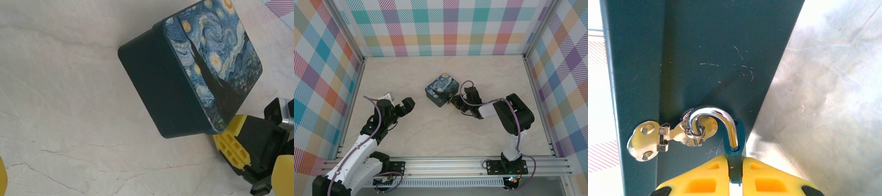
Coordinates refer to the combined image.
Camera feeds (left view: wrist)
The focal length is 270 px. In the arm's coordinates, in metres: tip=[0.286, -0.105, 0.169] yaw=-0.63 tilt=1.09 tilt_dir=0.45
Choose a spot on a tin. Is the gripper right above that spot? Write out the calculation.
Tin: pixel (195, 68)
Where the gripper would land: (2, 183)
Offset right in the image ≈ 0.138 m
Offset up in the image ≈ 0.107 m
Image right, in the arm's axes = (cos(yaw), sin(yaw)) = (cos(-0.63), sin(-0.63)) = (0.808, -0.589)
Image up, in the arm's axes = (-sin(yaw), cos(yaw)) = (0.589, 0.808)
Move = offset right × image right + offset up × image up = 0.138 × (0.808, -0.589) + 0.107 × (0.589, 0.808) = (0.175, 0.005) m
Goal = tip + move = (0.286, -0.105) + (0.175, 0.005) = (0.461, -0.100) m
Length of the move = √(0.175² + 0.005²) = 0.175 m
Lined up (within 0.02 m)? 0.175 ≥ 0.02, so no
